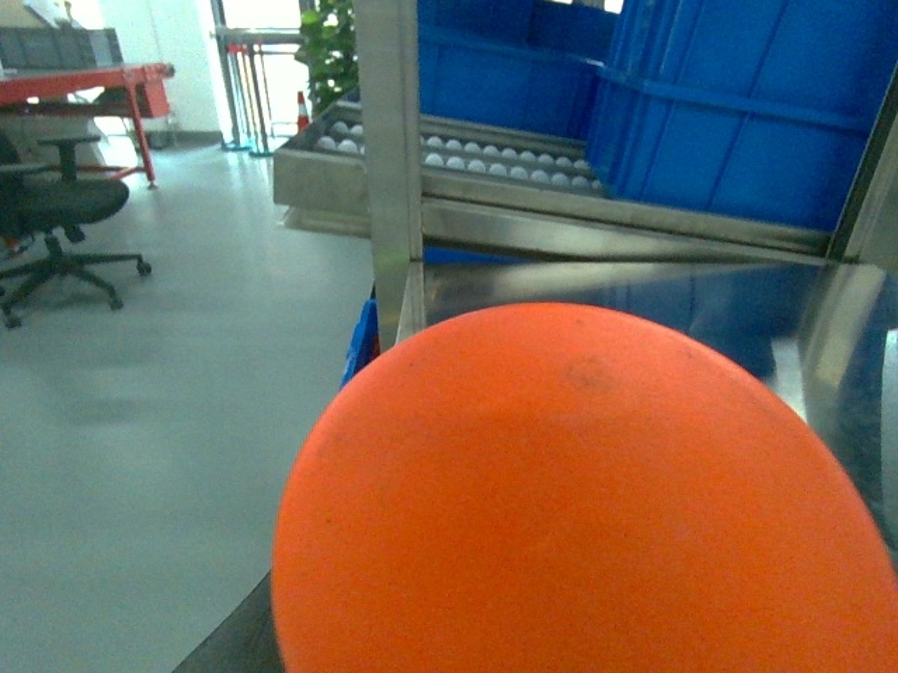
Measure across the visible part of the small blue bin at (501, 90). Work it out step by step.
True size ~ 15.6 cm
Edge pixels: (494, 125), (510, 47)
Size in pixels = sqrt((510 - 494)**2 + (125 - 47)**2) = 80 px
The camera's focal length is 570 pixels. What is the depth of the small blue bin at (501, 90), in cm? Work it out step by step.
Distance from the camera = focal length * true size / size in pixels = 570 * 15.6 / 80 = 111.2 cm
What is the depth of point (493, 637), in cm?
5.9
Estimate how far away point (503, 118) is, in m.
1.21
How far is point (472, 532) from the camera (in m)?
0.07
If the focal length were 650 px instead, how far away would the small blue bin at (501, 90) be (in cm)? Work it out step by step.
Distance from the camera = focal length * true size / size in pixels = 650 * 15.6 / 80 = 126.8 cm
